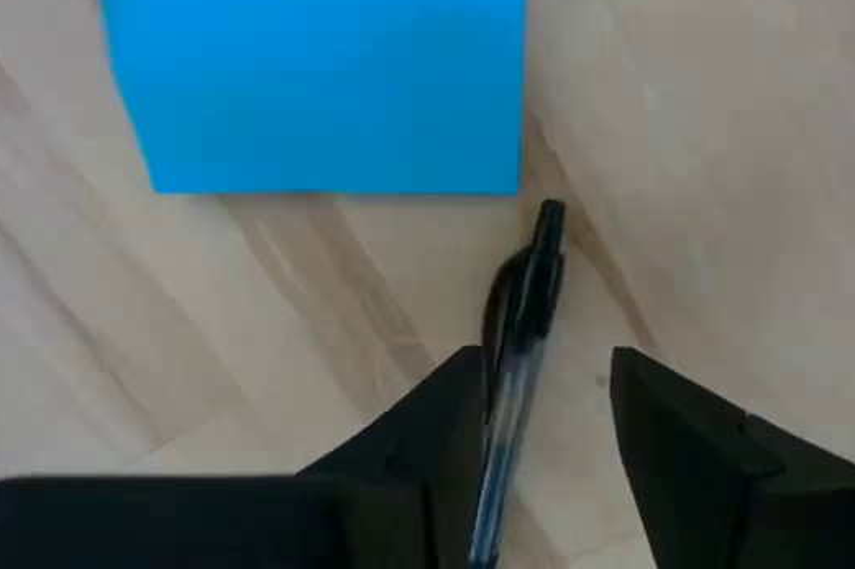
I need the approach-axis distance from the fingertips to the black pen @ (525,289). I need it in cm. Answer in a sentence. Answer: Projected onto the approach axis, the distance from the fingertips to the black pen @ (525,289) comes to 1.2 cm.
